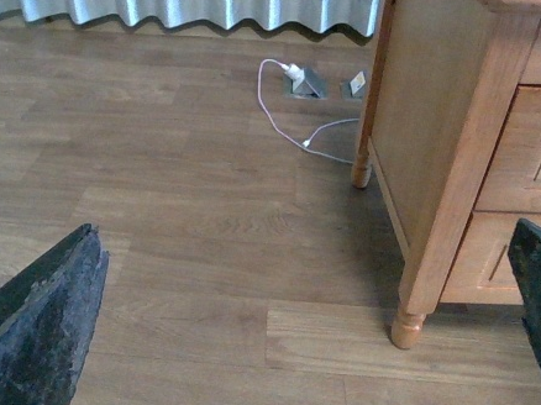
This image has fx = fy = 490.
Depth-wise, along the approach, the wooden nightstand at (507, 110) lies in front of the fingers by 32.9cm.
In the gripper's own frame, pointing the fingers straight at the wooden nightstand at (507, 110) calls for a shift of 22.6cm to the right and 13.2cm down.
